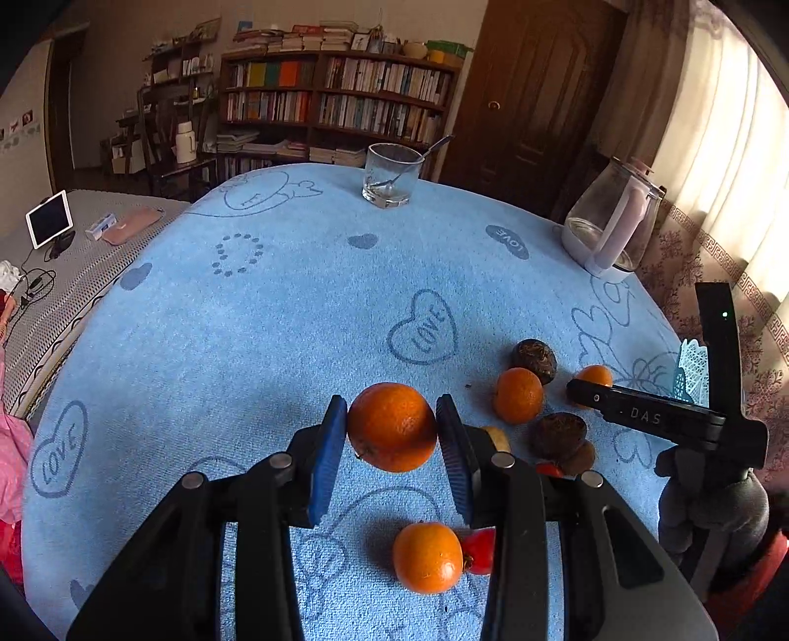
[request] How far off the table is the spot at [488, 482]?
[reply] ~4.0 in.
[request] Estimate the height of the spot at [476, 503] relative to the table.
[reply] ~4.1 in.
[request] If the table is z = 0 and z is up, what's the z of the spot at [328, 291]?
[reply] ~0.0 in.
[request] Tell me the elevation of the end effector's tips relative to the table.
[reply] ~2.3 in.
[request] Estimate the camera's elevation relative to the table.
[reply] ~6.9 in.
